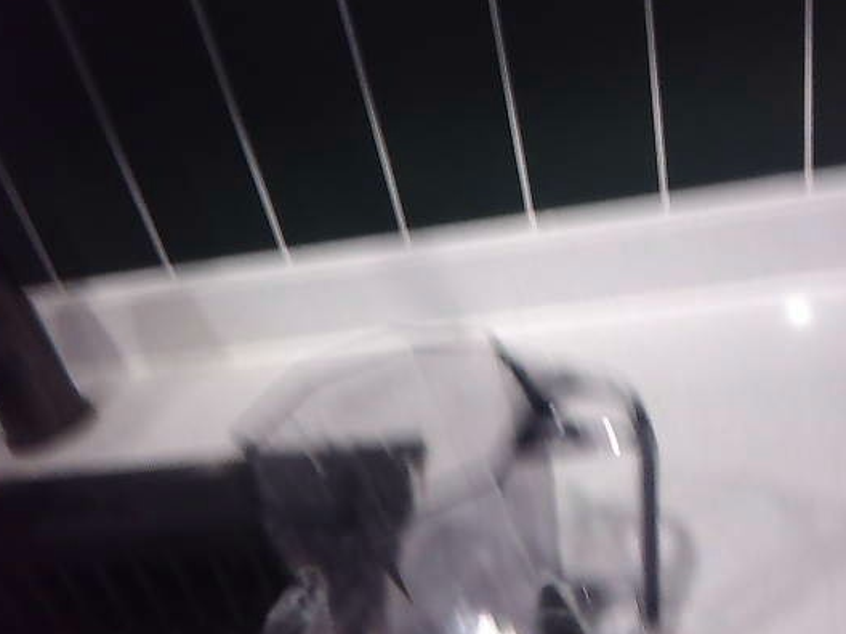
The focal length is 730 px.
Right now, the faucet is 397 mm from the gripper tips.
